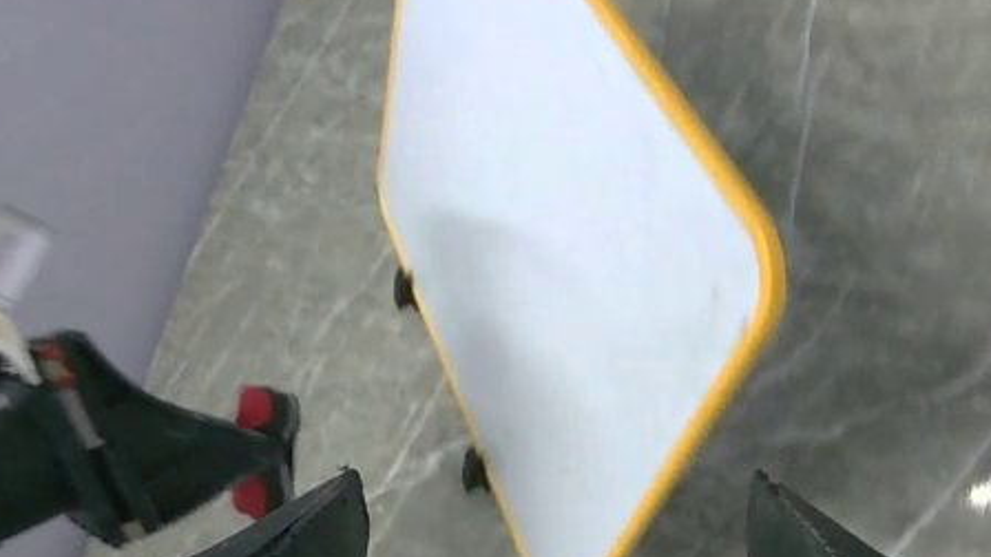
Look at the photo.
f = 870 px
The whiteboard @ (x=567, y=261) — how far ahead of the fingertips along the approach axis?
19.8 cm

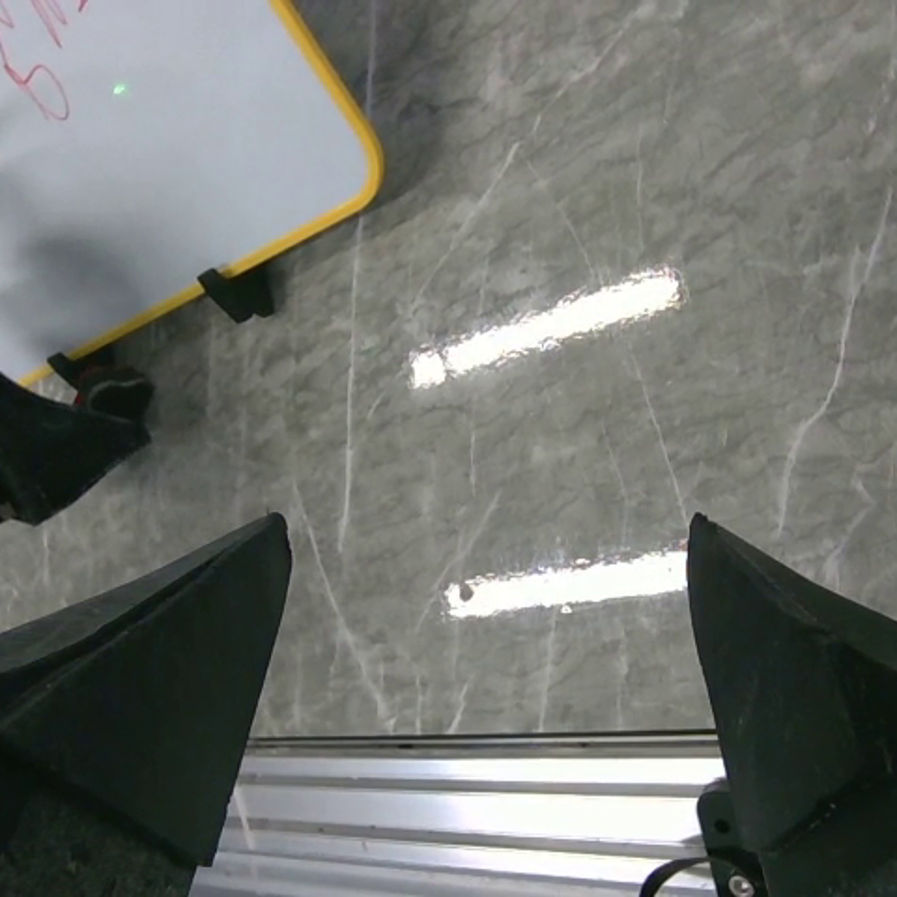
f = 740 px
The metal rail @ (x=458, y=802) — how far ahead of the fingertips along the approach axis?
1.9 cm

